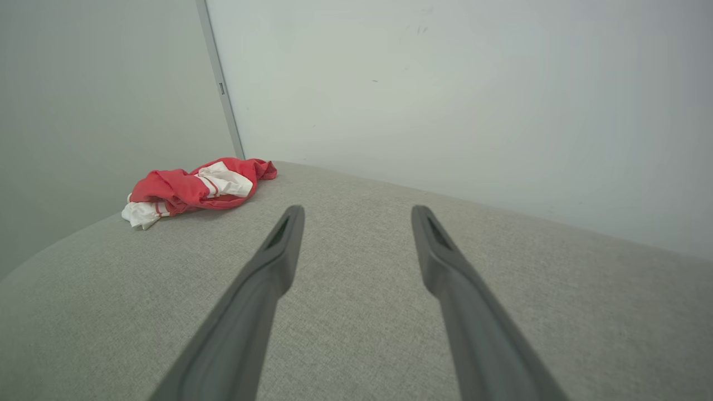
The Euclidean distance from the point at (108, 178) to the garment at (194, 186) measures 539mm.
The z-distance from the camera to the garment at (194, 186) is 383mm.
Straight-line distance, the point at (499, 357) to the point at (406, 375): 160mm.
The camera's distance to the point at (565, 136) comes out to 437mm.
